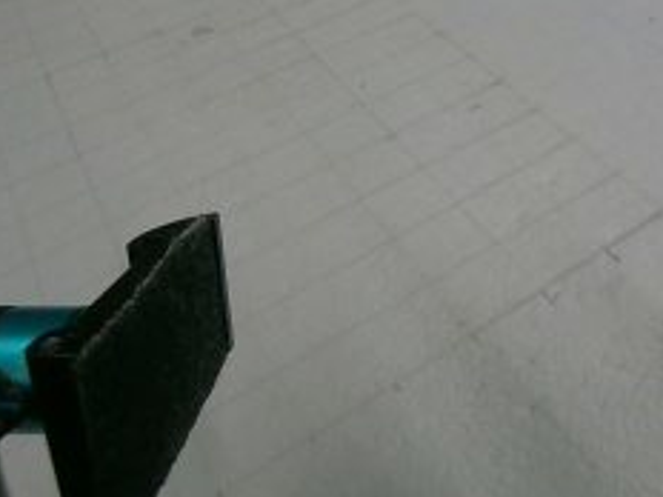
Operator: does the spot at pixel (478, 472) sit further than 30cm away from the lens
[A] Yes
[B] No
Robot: [B] No
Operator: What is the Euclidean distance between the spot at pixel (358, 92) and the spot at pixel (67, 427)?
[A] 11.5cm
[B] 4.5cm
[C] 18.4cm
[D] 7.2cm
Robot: [C] 18.4cm
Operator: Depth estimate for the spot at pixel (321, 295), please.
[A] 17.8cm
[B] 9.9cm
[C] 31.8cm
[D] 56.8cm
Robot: [A] 17.8cm
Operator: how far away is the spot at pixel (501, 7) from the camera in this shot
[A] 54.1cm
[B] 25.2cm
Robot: [B] 25.2cm
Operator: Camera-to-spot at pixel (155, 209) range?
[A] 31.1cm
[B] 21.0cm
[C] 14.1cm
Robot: [B] 21.0cm
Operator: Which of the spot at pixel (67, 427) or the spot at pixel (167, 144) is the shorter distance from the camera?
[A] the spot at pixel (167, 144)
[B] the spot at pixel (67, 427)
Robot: [B] the spot at pixel (67, 427)
